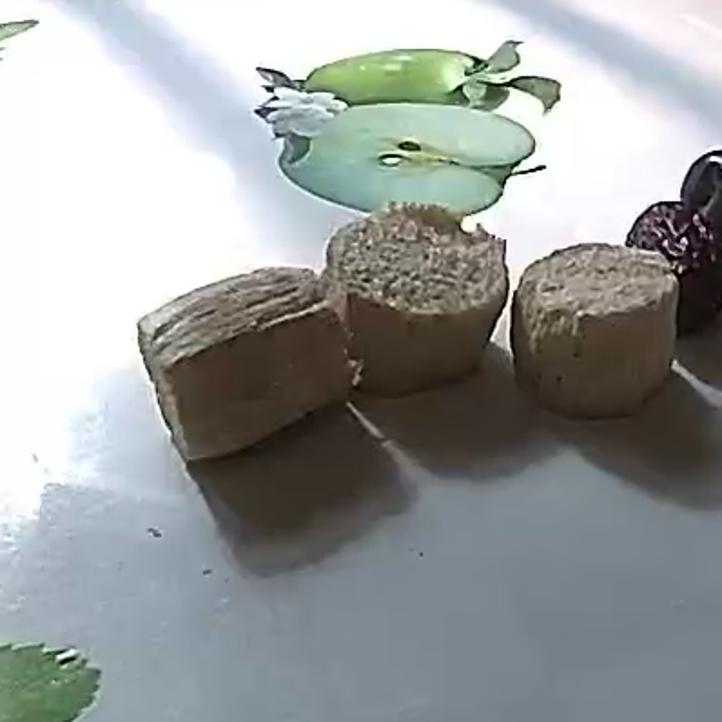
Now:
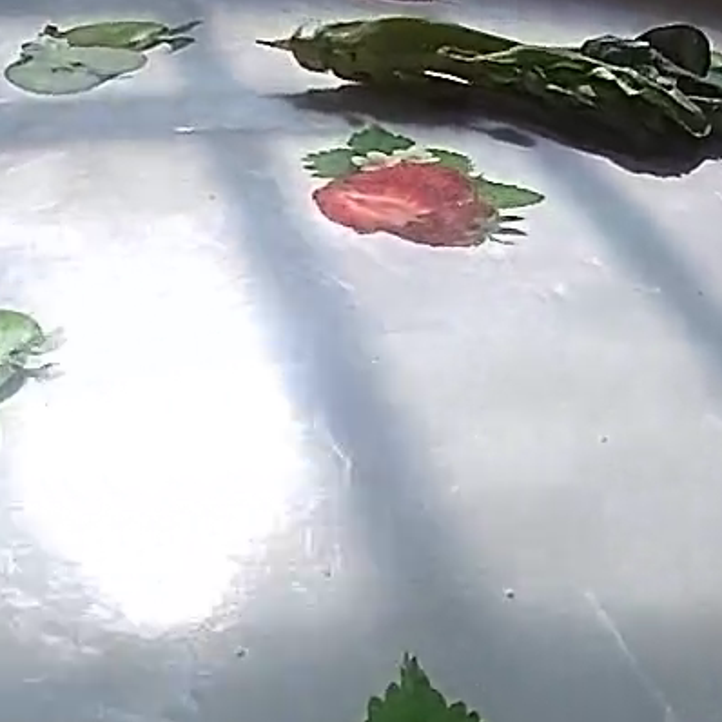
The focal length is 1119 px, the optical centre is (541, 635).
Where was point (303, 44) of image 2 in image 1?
out of view
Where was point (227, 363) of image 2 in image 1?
out of view
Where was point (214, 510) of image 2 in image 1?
out of view
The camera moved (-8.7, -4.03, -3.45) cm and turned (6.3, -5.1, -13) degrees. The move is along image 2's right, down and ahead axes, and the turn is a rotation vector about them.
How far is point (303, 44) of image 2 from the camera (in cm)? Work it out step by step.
Same point in image 1: out of view, so can't triangulate
Estimated depth ≈ 37.6 cm
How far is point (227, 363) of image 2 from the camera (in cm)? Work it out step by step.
Same point in image 1: out of view, so can't triangulate
Estimated depth ≈ 26.9 cm
